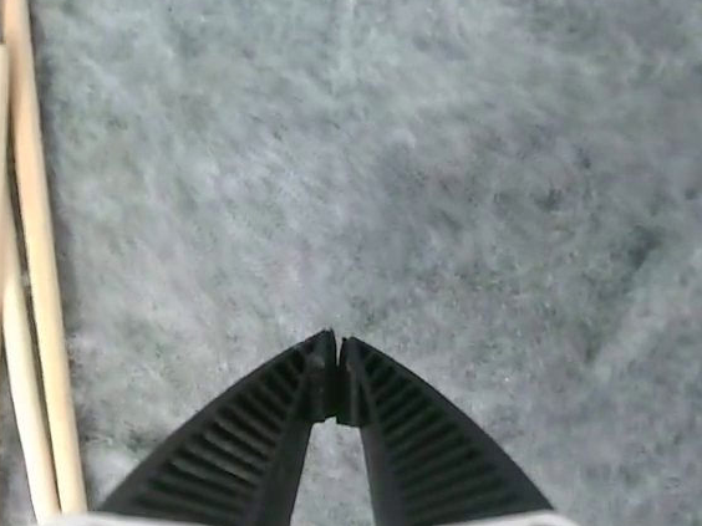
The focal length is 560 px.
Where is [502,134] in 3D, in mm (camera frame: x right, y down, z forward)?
(35, -30, 128)

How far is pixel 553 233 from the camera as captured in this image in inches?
5.04

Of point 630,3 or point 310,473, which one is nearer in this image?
point 630,3

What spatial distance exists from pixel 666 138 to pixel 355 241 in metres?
0.074

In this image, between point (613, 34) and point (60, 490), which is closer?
point (613, 34)

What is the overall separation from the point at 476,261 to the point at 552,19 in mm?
57

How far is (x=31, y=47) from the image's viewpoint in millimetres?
142

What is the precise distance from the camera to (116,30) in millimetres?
139

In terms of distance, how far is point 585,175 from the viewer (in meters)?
0.126

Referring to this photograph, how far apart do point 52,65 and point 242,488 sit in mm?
115

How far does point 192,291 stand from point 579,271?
94mm

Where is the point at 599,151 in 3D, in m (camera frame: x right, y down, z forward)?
(0.056, -0.025, 0.125)

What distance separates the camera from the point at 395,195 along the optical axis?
0.133 m

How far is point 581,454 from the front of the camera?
0.430ft

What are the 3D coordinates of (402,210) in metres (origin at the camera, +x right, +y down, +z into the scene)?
(0.012, -0.012, 0.133)

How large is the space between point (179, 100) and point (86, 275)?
50 millimetres

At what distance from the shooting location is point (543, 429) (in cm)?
13.2

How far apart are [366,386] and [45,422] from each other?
9.4cm

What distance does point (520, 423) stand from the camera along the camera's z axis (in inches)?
5.24

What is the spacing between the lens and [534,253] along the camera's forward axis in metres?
0.129
